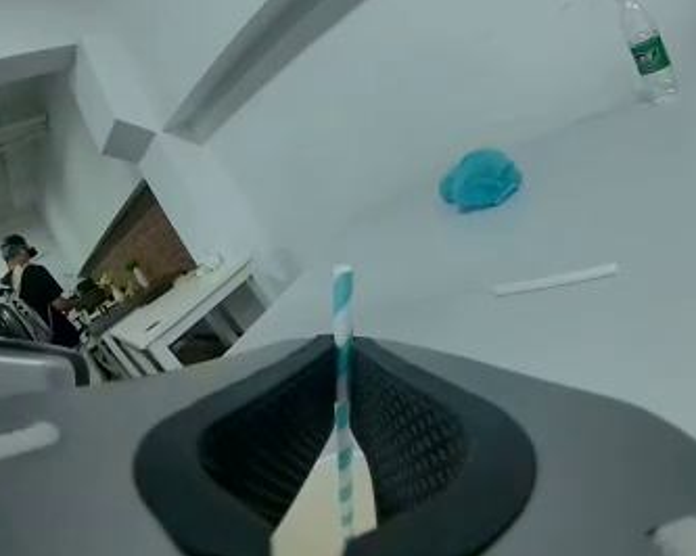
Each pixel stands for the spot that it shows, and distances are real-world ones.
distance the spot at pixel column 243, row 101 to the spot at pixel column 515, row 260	1201 mm
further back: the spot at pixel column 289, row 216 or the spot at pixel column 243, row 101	the spot at pixel column 289, row 216
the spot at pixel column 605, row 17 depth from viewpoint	480 mm
